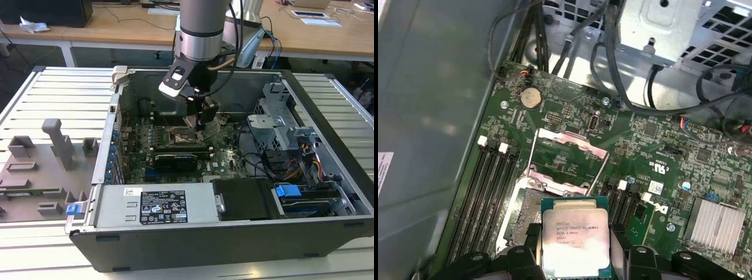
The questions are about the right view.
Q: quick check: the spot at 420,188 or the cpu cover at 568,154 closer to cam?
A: The spot at 420,188 is closer to the camera.
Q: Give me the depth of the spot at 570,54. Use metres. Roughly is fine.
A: About 0.25m from the camera.
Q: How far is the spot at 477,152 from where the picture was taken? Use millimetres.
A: The depth is 229mm.
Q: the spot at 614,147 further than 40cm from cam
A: no
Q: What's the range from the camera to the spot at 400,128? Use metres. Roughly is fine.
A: Somewhere near 0.13m.
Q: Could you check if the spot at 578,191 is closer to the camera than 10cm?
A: no
